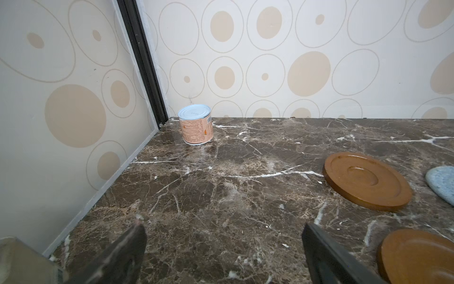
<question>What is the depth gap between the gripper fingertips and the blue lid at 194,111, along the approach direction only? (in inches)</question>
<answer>11.3</answer>
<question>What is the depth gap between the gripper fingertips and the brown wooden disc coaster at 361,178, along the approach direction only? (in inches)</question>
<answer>5.5</answer>
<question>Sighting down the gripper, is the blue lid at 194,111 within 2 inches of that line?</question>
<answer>no</answer>
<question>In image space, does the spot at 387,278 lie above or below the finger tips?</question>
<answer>below</answer>
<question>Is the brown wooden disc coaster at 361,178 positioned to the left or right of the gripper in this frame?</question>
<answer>right</answer>
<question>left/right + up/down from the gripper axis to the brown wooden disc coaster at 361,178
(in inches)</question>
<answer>right: 8.6, down: 2.9</answer>
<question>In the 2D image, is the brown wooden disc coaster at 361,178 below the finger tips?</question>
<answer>no</answer>
